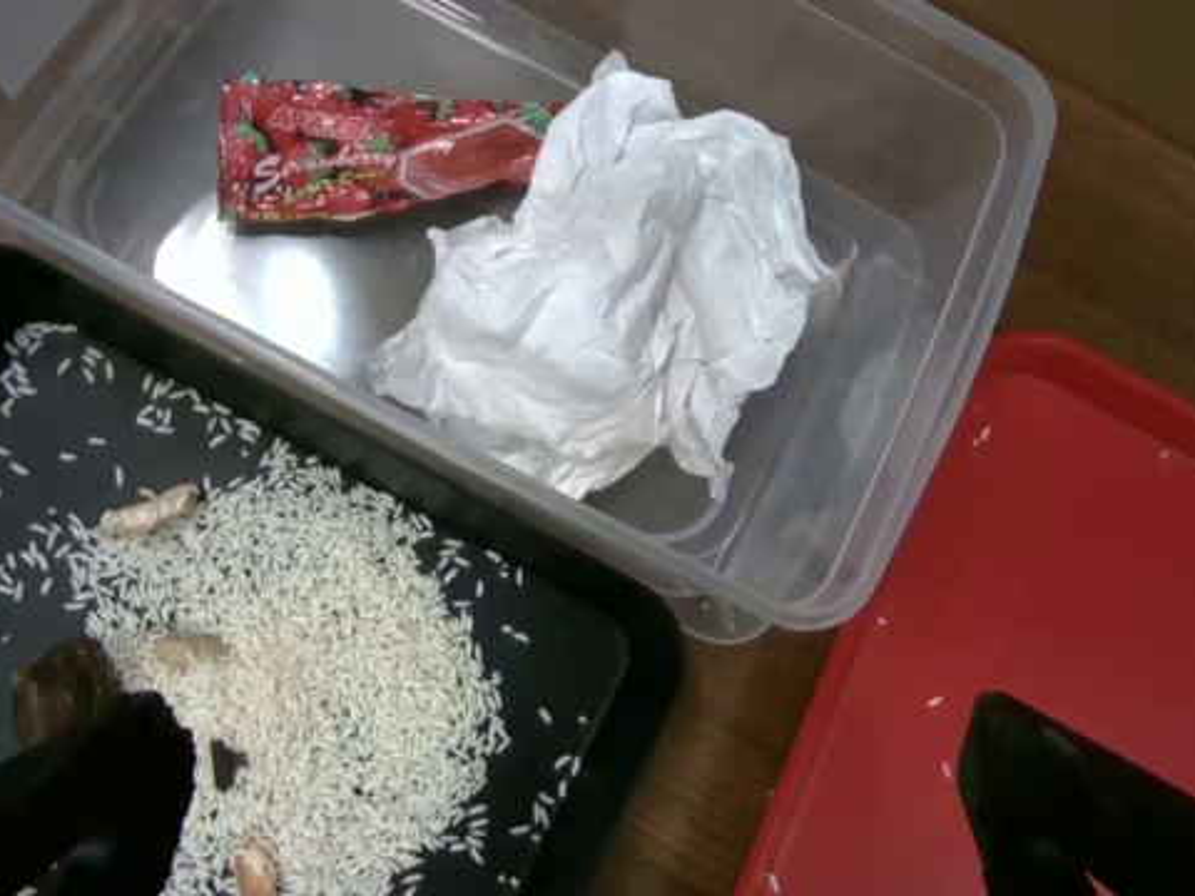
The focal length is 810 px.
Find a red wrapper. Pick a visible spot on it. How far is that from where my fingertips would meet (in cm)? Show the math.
Where the fingertips would meet: at (567, 736), depth ≈ 9.5 cm
Red wrapper: at (344, 153), depth ≈ 30.3 cm
Forward = object depth - fingertip depth = 30.3 - 9.5 = 20.8 cm
Right of the fingertips ≈ -8.6 cm
Down from the fingertips ≈ -14.6 cm
Total distance = √(forward² + right² + down²) = √(20.8² + (-8.6)² + (-14.6)²) = 26.8 cm
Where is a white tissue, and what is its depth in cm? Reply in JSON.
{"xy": [601, 332], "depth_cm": 26.7}
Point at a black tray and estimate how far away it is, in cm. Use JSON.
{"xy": [593, 670], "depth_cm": 28.6}
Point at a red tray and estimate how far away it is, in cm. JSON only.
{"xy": [1126, 583], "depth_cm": 31.9}
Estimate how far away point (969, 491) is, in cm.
31.8
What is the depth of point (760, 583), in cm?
29.4
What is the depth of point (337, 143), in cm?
30.4
